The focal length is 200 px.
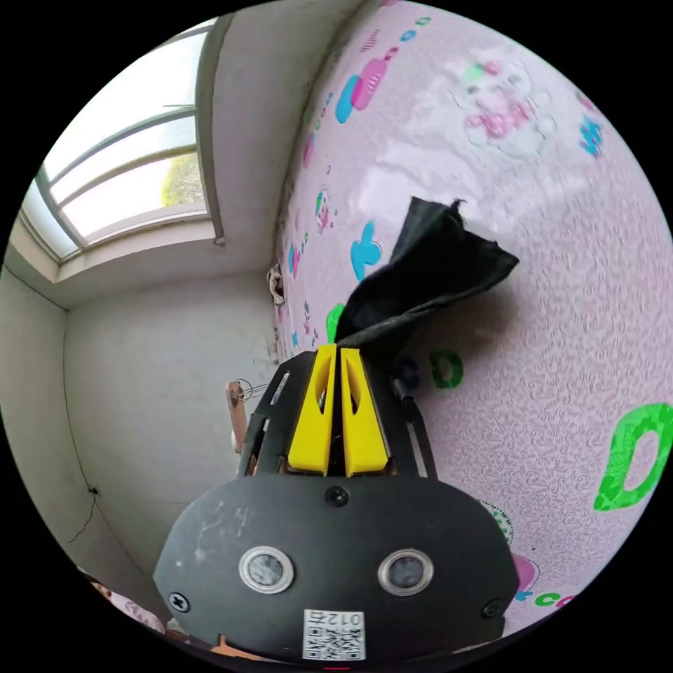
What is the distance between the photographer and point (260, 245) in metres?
1.404

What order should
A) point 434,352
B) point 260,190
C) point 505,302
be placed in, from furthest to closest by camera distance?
point 260,190, point 434,352, point 505,302

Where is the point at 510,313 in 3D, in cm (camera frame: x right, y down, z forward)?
(9.4, -1.8, 8.2)

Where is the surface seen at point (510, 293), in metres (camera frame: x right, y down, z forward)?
(0.093, -0.028, 0.080)

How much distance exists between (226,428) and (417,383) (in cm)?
185.0

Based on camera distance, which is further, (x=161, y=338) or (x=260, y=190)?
(x=161, y=338)

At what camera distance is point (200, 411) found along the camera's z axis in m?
1.421

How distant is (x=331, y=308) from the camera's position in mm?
352

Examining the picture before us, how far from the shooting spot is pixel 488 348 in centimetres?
9.8

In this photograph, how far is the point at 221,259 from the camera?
1.413 metres

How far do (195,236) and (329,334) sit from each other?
1491 mm

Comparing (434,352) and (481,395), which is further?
(434,352)

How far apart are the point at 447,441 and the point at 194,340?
190.5cm

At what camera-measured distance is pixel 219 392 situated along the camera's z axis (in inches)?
59.97

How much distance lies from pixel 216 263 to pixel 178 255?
1.165 feet

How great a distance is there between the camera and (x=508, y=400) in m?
0.086

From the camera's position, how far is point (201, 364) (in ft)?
4.860

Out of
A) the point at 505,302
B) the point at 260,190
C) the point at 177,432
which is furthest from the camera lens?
the point at 177,432

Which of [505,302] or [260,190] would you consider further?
[260,190]

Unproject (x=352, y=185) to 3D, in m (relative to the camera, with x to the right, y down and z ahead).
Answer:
(0.020, -0.218, 0.218)

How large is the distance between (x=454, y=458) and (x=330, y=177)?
0.437 metres

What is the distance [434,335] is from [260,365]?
1.780m

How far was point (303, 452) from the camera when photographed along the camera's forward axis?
61 millimetres
